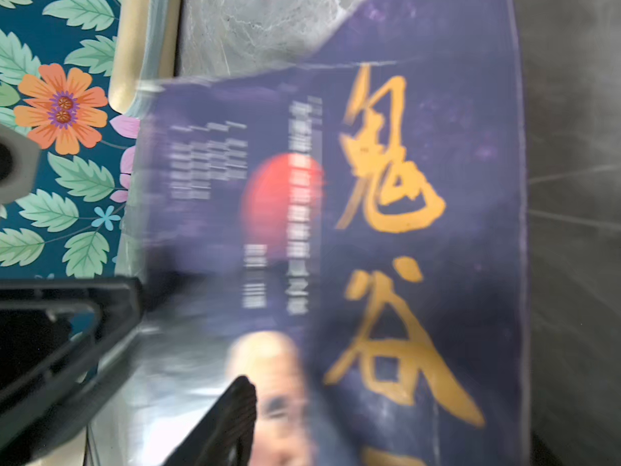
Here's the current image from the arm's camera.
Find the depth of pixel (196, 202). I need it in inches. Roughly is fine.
5 inches

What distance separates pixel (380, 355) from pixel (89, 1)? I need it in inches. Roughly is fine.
23 inches

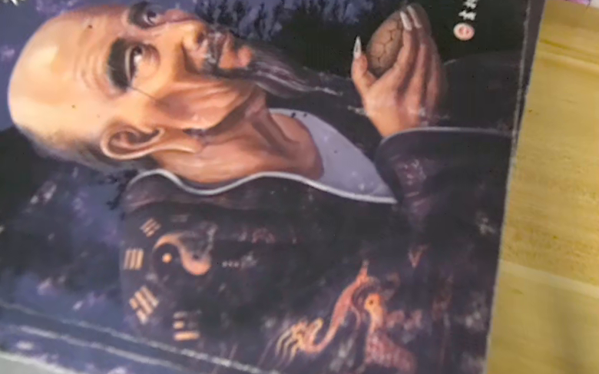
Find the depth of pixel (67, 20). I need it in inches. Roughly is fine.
5 inches

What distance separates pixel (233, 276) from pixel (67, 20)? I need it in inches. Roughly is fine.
3 inches

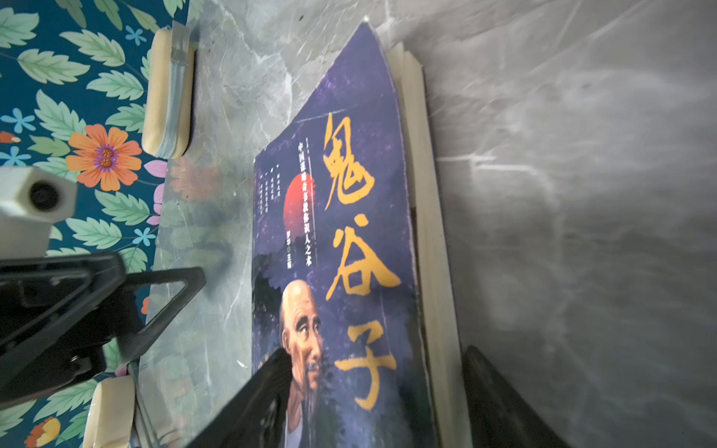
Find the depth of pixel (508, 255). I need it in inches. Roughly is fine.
3 inches

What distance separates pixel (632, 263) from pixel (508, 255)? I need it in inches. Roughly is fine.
1 inch

